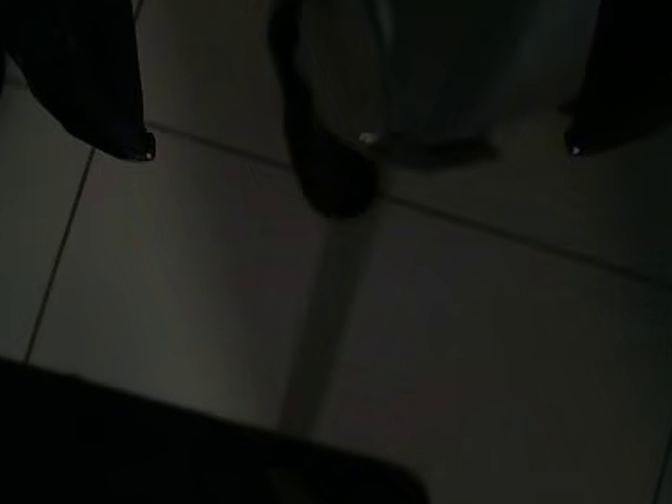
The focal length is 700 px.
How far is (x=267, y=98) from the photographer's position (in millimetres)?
604

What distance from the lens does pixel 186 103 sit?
59.9 cm

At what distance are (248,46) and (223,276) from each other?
20.1 centimetres

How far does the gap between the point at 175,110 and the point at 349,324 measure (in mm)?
240

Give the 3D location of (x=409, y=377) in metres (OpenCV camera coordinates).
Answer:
(0.064, 0.110, 0.626)

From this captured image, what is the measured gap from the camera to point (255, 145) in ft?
1.985

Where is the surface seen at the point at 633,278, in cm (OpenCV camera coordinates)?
(26.9, 2.4, 64.5)

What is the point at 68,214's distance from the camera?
0.594 metres

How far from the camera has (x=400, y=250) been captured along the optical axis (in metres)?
0.620

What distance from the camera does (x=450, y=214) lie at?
62.4 centimetres

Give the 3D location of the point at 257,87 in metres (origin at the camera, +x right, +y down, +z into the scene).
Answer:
(-0.069, -0.143, 0.602)

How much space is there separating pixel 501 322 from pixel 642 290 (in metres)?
0.134

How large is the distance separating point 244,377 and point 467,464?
0.214 m

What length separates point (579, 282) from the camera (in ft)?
2.098

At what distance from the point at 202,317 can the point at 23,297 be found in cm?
15.5

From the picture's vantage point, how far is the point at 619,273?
643 millimetres

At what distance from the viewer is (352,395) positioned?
0.621 meters

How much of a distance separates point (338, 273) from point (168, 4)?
277 mm
